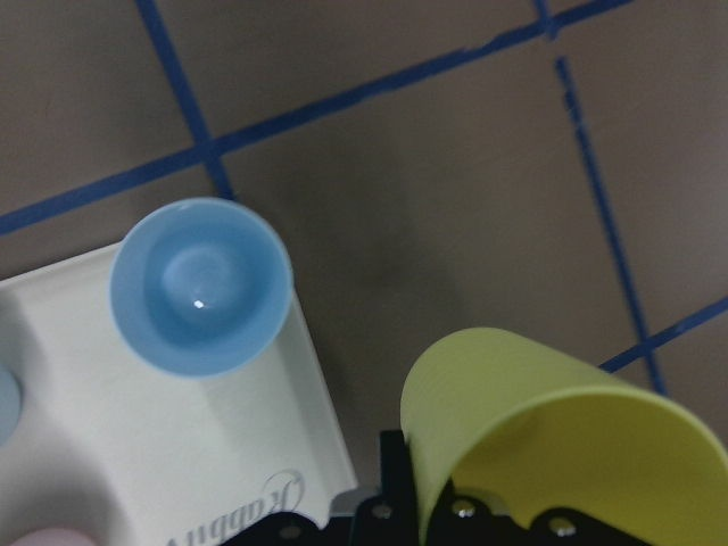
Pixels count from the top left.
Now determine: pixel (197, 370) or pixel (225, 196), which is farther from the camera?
pixel (225, 196)
